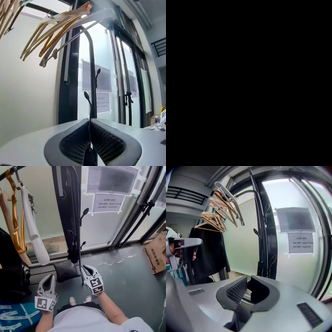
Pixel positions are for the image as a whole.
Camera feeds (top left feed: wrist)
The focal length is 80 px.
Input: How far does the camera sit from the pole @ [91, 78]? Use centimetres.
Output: 38.8
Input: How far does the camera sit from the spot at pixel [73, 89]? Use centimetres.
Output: 65.5
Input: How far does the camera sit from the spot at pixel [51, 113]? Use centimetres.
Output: 55.5
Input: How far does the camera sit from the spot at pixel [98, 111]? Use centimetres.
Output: 77.1
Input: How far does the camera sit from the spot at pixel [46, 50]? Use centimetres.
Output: 38.8
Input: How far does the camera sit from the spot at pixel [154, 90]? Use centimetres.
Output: 185.9
